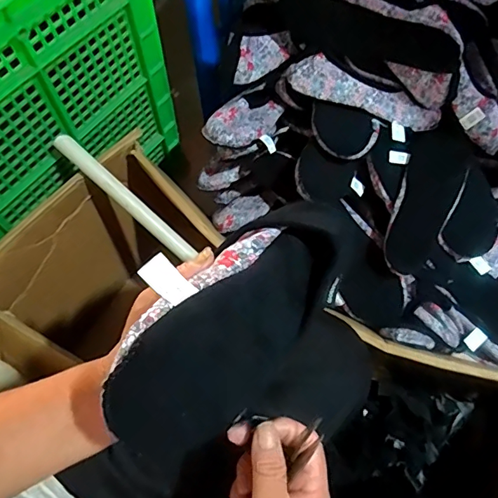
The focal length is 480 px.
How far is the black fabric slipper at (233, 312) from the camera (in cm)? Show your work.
Opposite edges: (112, 433), (353, 221)
Physical size parallel to the image plane: about 24.0 cm
Size in the image = sqrt((353 - 112)^2 + (433 - 221)^2) = 321 px
Distance from the camera = focal length * physical size / size in the image = 480 * 24.0 / 321 = 35.9 cm
